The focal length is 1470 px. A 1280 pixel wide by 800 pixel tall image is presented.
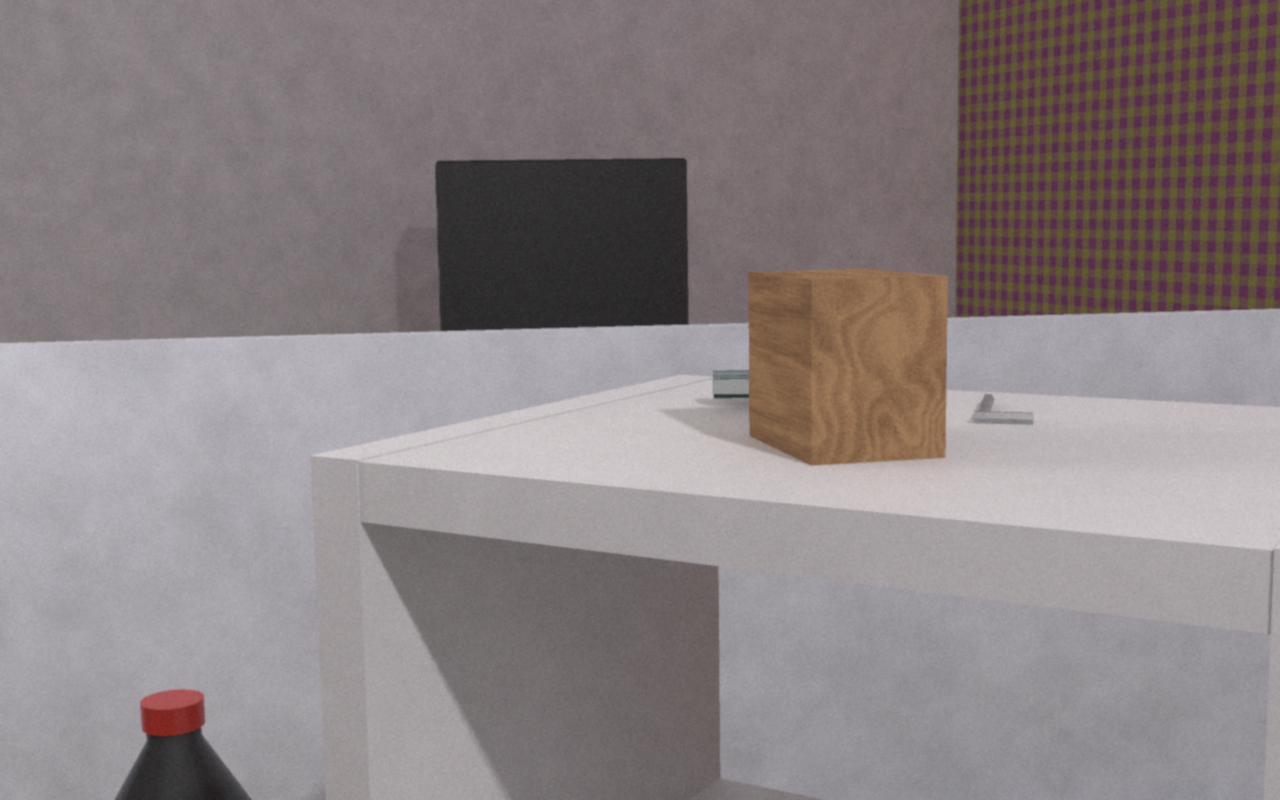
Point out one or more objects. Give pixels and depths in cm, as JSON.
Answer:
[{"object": "hex key", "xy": [1000, 417], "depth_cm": 46.0}]

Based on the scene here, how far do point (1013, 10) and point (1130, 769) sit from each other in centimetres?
267.3

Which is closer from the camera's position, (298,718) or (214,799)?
(214,799)

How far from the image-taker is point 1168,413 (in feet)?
1.568

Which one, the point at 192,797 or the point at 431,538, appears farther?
the point at 192,797

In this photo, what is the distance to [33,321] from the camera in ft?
9.125

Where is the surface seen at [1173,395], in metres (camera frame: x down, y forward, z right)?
(-0.003, 1.002, 0.363)

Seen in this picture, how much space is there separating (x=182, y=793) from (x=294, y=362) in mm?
299

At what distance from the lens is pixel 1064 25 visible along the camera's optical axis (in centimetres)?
323.8

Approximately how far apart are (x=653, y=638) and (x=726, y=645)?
0.427m

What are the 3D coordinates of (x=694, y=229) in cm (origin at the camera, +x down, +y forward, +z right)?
(-38.6, 333.9, 12.3)

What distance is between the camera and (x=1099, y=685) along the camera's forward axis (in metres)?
1.022

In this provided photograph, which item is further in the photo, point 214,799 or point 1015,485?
point 214,799

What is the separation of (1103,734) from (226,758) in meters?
0.593

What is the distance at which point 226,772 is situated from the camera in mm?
726

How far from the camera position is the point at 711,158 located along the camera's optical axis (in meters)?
3.336

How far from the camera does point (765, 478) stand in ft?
1.232

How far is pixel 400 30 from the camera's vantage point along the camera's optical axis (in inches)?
118.47
